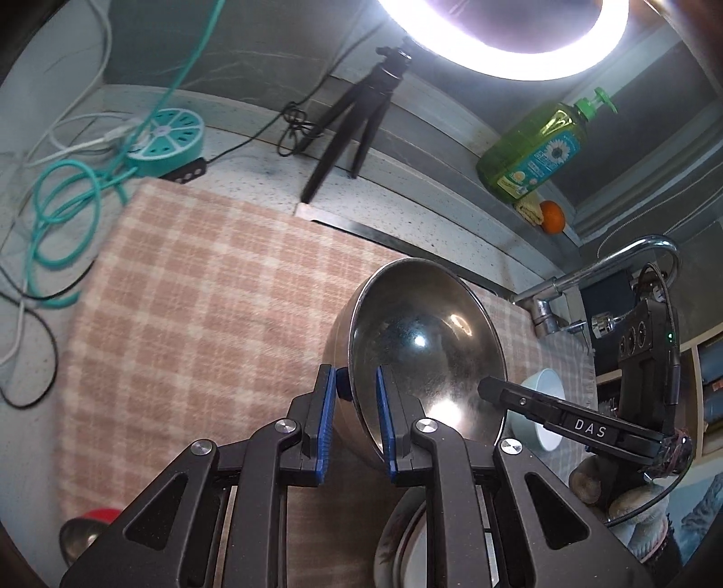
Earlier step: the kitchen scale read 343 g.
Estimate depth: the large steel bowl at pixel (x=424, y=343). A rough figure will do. About 19 centimetres.
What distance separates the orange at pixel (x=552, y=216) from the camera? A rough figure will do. About 44 centimetres.
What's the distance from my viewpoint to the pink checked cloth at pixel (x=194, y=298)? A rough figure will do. About 20 centimetres.
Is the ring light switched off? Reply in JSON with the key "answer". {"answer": "no"}
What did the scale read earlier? The scale read 343 g.
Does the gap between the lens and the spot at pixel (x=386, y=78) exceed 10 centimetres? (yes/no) Yes.
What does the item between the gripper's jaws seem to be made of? It seems to be made of shiny metal, probably stainless steel.
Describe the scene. A gripper with blue-lined fingers is at the rim of a shiny metal bowl above a checked cloth. Behind it are a black tripod, a bright ring light, a green pump bottle and a small orange fruit on a ledge. A curved metal faucet is on the right, and teal and white cables lie on the left.
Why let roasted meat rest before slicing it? Resting helps the meat hold on to its juices when it is cut.
